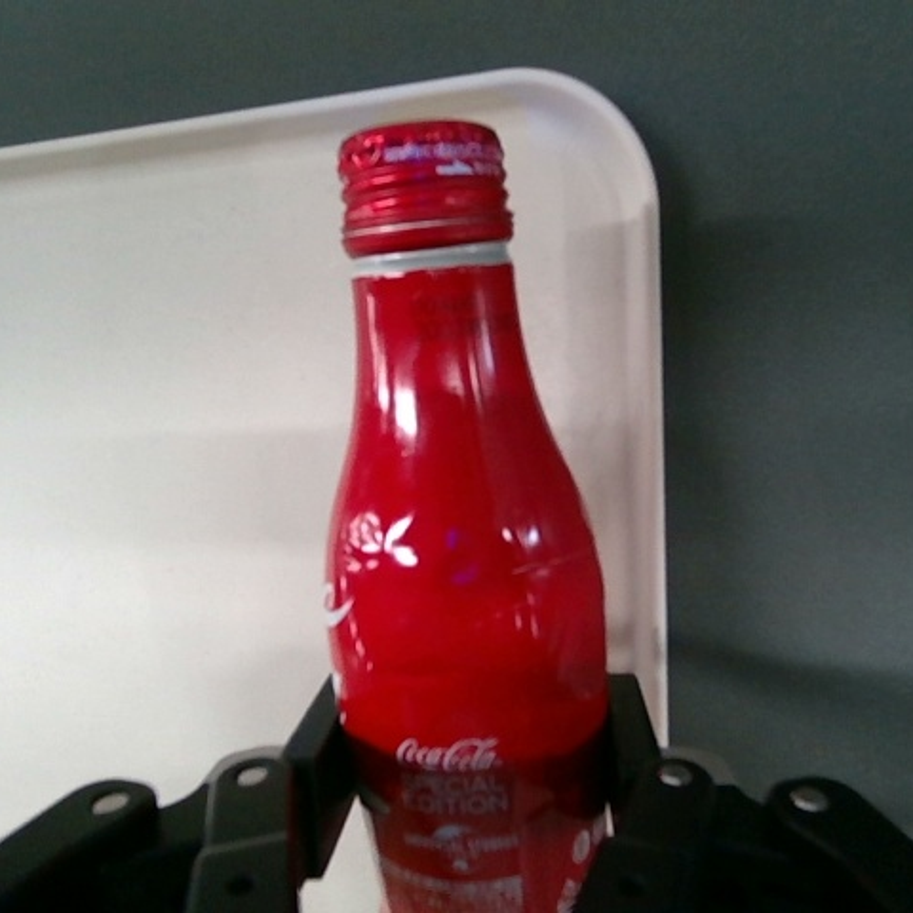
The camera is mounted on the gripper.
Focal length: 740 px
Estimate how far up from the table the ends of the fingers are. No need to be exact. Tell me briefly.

I'd estimate 0.04m.

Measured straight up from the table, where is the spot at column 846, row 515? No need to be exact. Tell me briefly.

It's 0.00m up.

